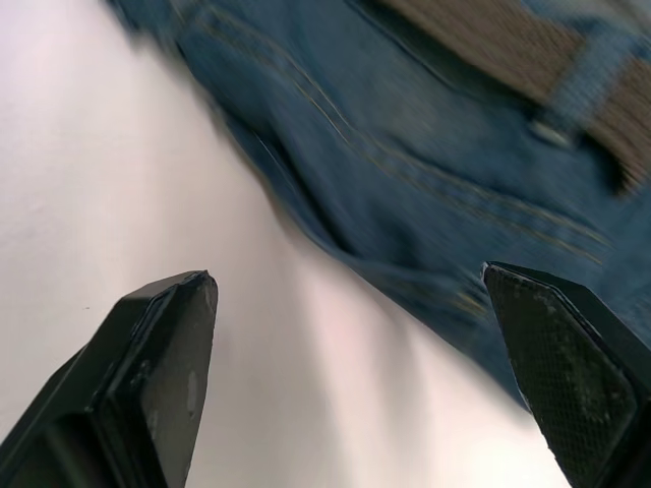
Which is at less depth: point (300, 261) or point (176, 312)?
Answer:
Point (176, 312).
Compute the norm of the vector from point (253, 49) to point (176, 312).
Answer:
About 11.9 cm.
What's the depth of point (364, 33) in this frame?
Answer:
About 16.2 cm.
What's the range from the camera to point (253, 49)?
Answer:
About 15.3 cm.
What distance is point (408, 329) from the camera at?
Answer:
About 16.5 cm.
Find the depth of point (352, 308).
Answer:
About 16.8 cm.
